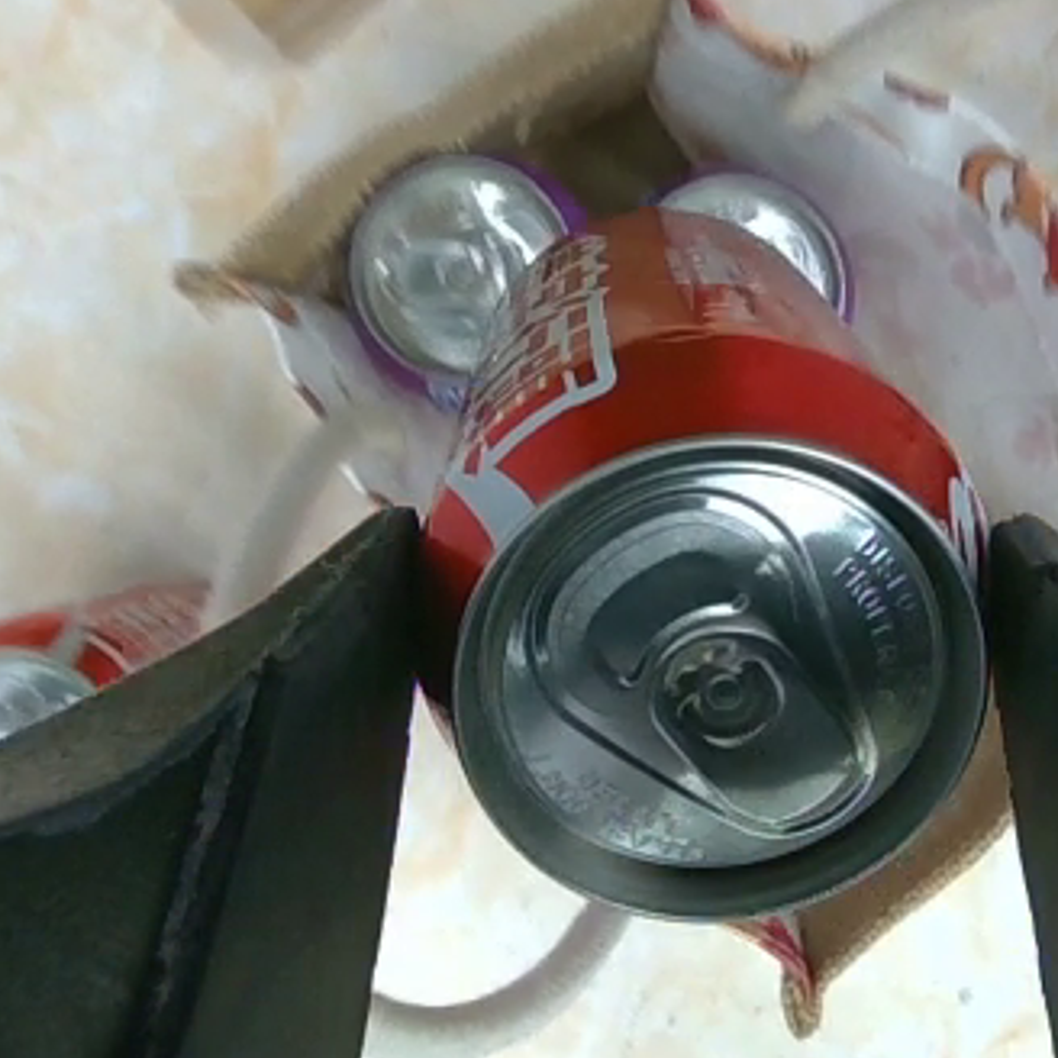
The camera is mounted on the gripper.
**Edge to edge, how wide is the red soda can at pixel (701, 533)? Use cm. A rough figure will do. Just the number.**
6

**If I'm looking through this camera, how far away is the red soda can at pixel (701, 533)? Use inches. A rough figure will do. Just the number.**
5

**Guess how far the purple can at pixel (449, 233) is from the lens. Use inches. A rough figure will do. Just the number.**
12

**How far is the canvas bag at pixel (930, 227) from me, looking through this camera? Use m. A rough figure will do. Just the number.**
0.32

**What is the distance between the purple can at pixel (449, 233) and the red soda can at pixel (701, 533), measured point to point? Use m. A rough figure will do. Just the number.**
0.19

